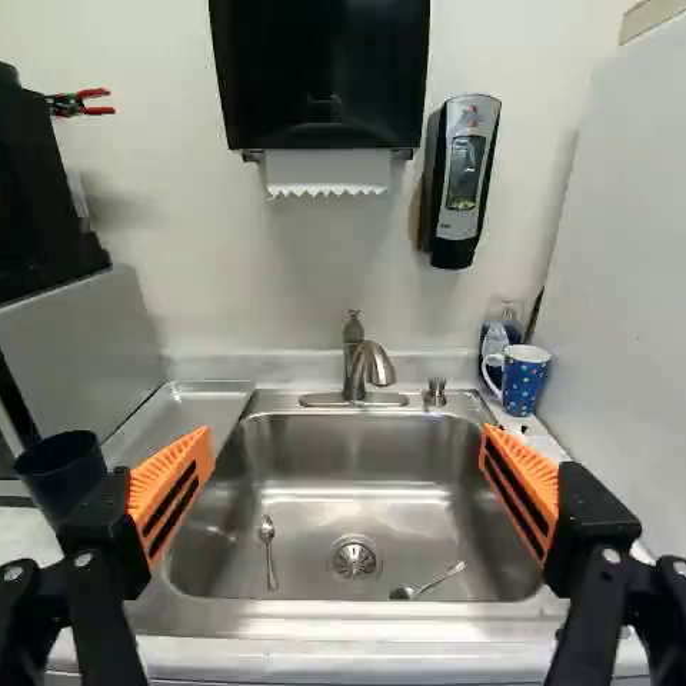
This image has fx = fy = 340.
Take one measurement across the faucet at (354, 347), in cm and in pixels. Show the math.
Real span ~ 22.2 cm
Endpoints: (354, 310), (354, 405)
Span in pixels = 405 - 310 = 95 px
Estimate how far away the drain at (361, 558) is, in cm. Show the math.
Real span ~ 9.9 cm
Endpoints: (330, 558), (379, 558)
Span in pixels = 379 - 330 = 49 px
Distance = focal length * real span / span in pixels = 340 * 9.9 / 49 = 68.7 cm
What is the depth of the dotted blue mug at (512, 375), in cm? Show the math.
Real span ~ 14.5 cm
Endpoints: (504, 409), (520, 345)
Span in pixels = sqrt((520 - 504)**2 + (409 - 345)**2) = 66 px
Distance = focal length * real span / span in pixels = 340 * 14.5 / 66 = 74.7 cm
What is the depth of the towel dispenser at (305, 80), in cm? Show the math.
Real span ~ 28.7 cm
Endpoints: (219, 80), (425, 80)
Span in pixels = 425 - 219 = 206 px
Distance = focal length * real span / span in pixels = 340 * 28.7 / 206 = 47.4 cm
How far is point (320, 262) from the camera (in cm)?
79.5
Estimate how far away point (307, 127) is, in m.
0.494
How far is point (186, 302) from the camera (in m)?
0.841
